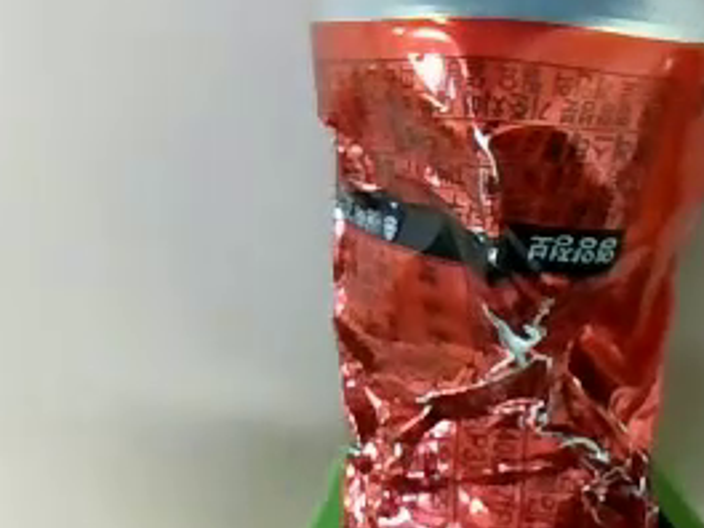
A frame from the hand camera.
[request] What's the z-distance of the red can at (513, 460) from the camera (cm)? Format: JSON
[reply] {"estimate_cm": 10.1}
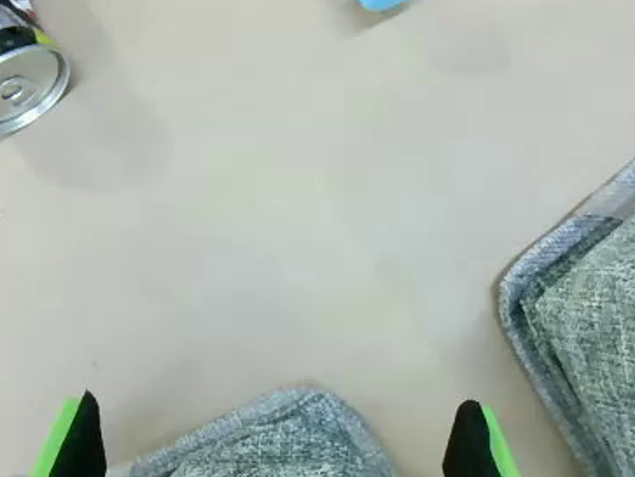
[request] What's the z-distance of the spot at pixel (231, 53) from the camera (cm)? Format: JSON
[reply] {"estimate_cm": 23.9}
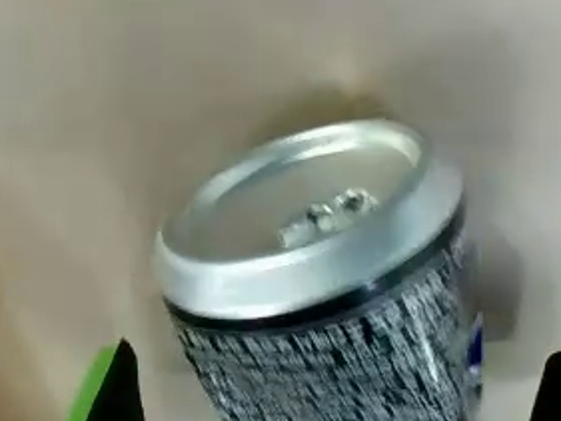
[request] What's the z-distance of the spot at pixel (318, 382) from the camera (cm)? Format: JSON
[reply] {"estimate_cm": 11.3}
